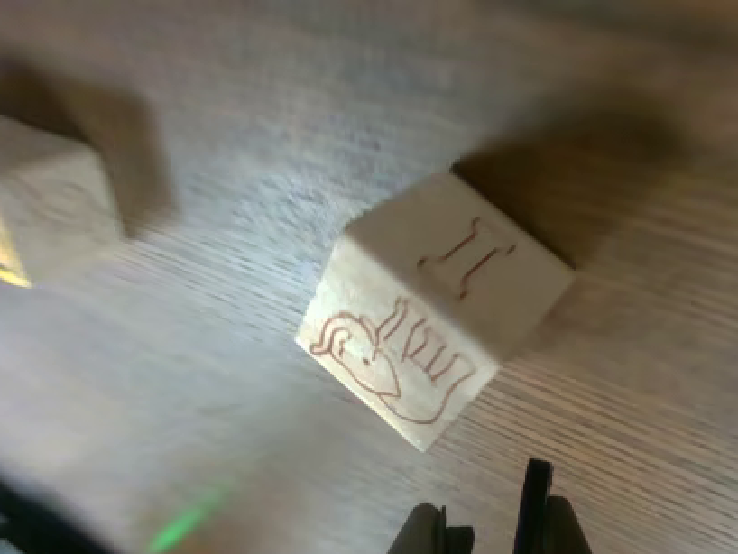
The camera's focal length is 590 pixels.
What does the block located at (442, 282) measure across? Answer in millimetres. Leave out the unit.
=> 30
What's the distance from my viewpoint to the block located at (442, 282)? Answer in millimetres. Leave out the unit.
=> 87
